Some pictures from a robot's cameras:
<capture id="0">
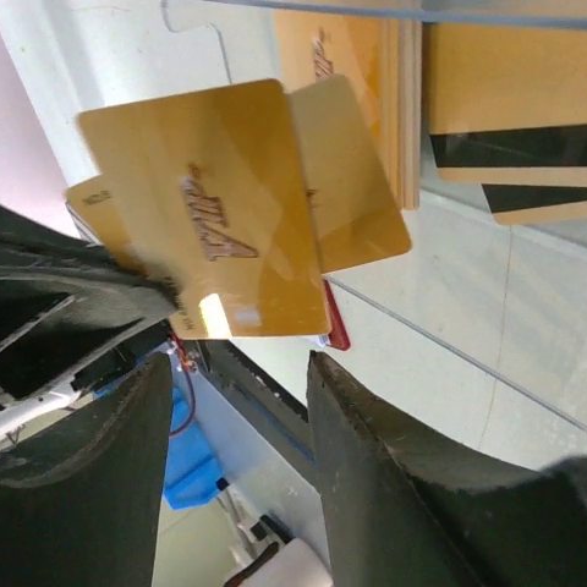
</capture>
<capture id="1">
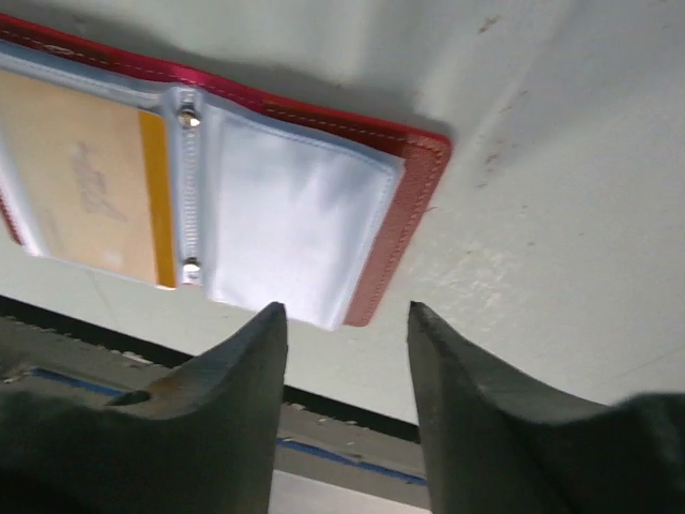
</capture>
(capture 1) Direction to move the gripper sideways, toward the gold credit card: left.
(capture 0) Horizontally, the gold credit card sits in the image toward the left.
